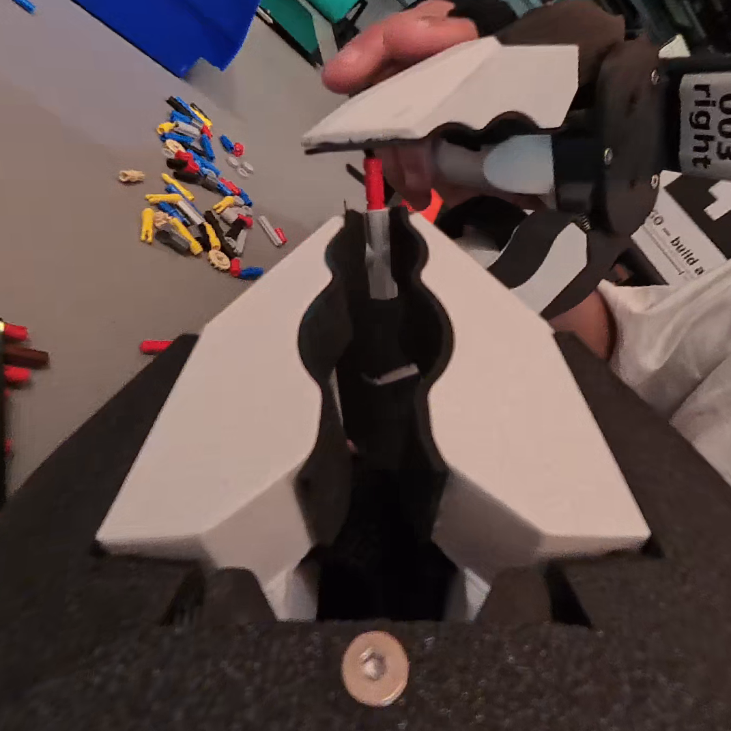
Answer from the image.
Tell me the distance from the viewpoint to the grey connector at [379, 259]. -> 135 mm.
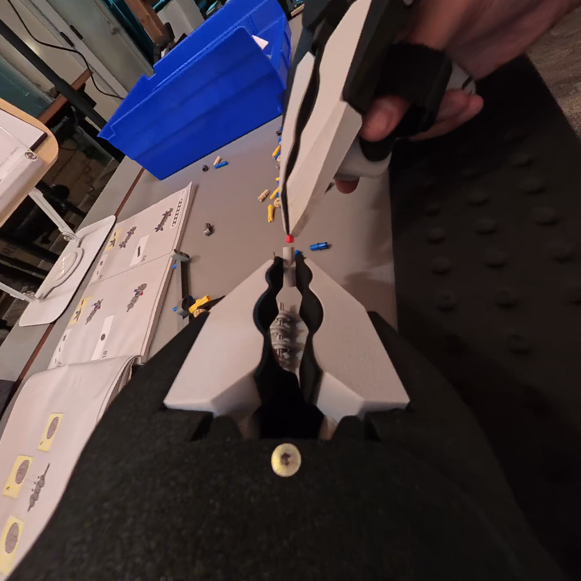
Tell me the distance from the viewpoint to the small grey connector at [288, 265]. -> 146 mm.
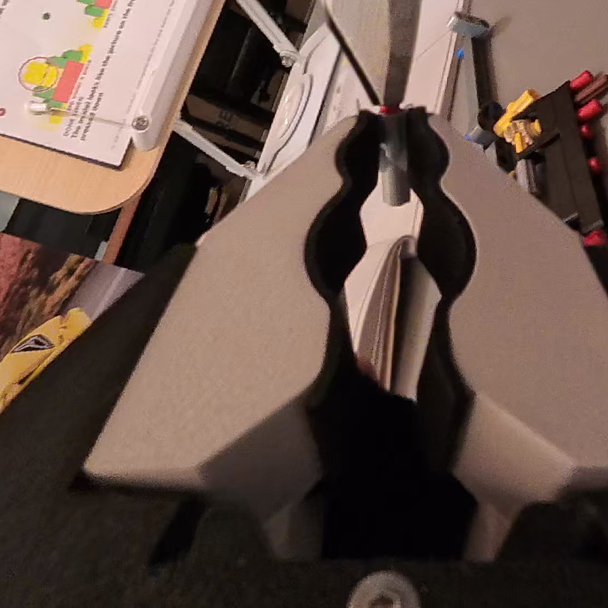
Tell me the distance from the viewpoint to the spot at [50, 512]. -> 70 mm.
